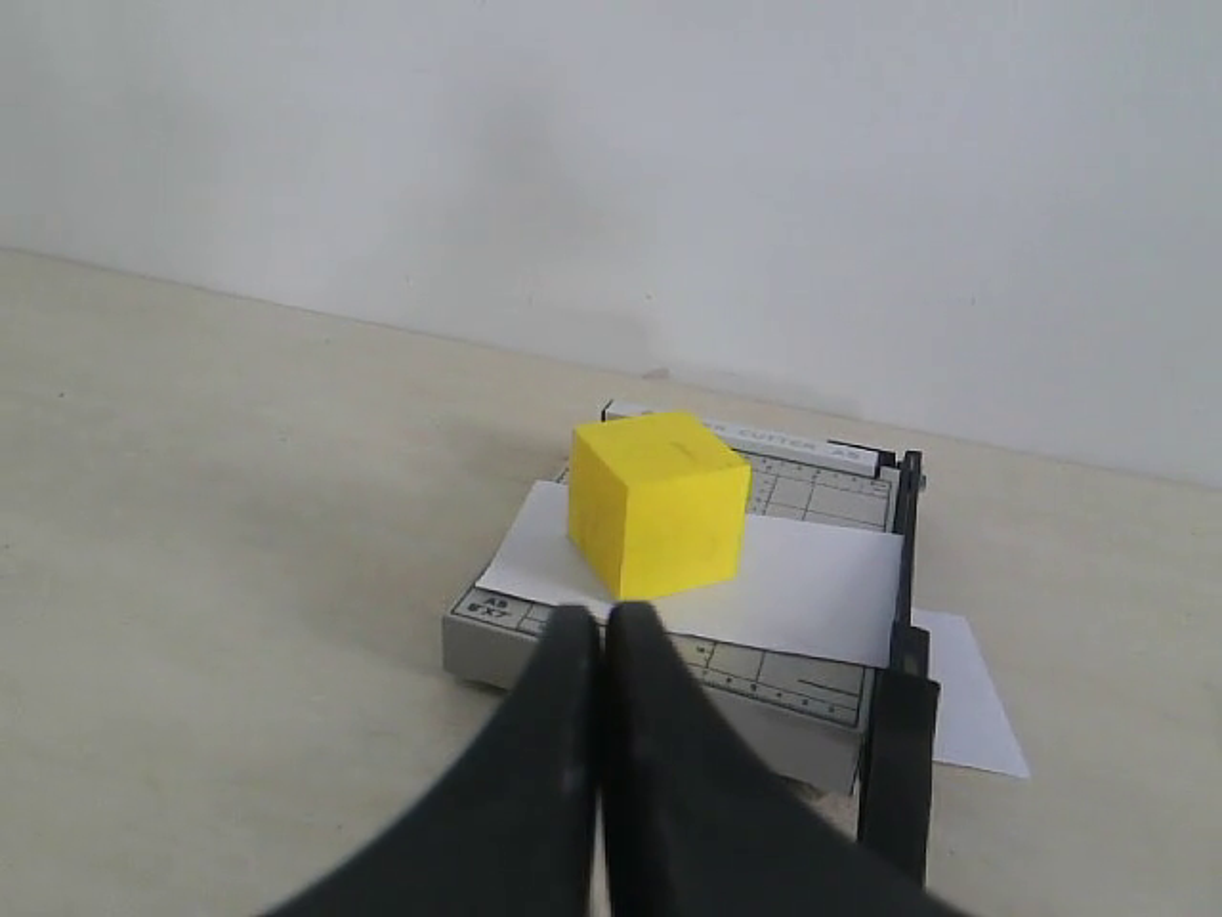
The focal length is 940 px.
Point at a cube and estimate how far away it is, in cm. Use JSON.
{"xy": [659, 488], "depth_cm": 39.1}
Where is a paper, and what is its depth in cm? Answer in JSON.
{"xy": [974, 736], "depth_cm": 40.4}
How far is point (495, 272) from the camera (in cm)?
74.9
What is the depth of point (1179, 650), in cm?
46.4
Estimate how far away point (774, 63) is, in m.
0.609
